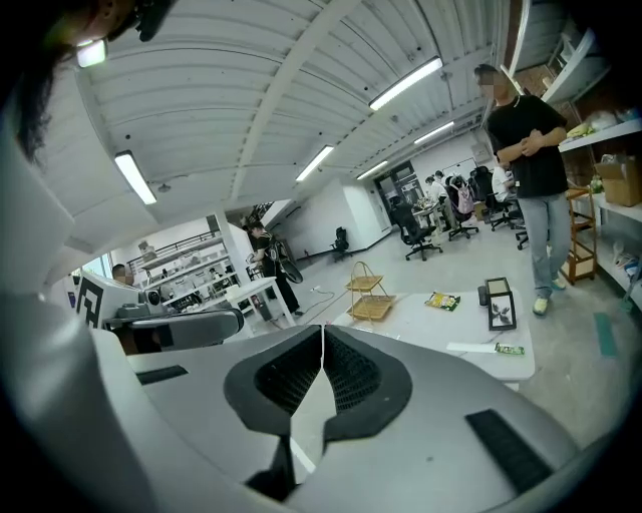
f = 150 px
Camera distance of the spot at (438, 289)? about 1.42 meters
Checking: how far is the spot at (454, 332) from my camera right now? about 0.46 meters
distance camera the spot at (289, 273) about 2.10 meters
